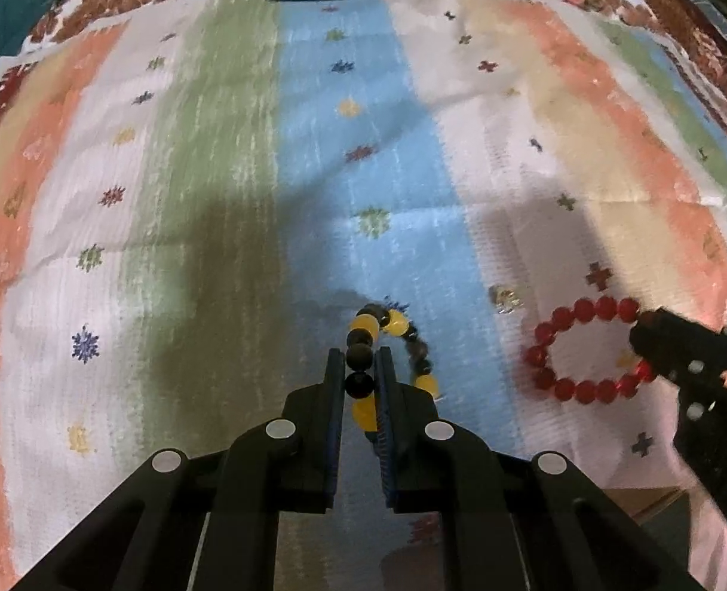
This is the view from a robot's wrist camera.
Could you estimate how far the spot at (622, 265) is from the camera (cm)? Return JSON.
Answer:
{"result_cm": 21.4}
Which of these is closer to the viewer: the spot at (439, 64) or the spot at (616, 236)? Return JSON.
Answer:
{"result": "spot at (616, 236)"}
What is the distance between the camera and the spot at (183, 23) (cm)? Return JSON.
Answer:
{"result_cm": 31.1}
